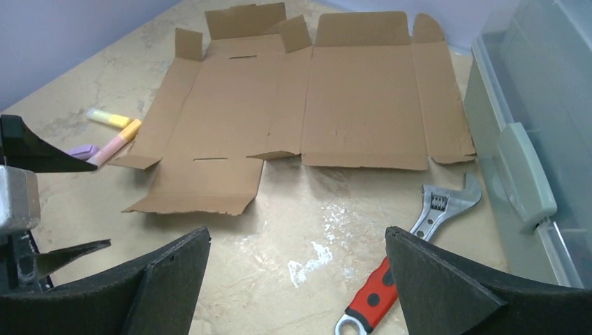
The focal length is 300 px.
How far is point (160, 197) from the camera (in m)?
0.462
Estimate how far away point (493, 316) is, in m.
0.067
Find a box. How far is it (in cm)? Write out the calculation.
Location: (346, 101)
Edges: (139, 132), (449, 60)
Span in the image = sqrt((449 - 139)^2 + (132 - 60)^2) = 318 px
Actual span: about 56.0 cm
Distance from the camera = focal length * actual span / span in the image = 300 * 56.0 / 318 = 52.8 cm
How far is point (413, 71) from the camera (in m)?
0.520
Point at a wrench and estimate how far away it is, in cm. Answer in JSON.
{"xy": [447, 202], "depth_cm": 36.9}
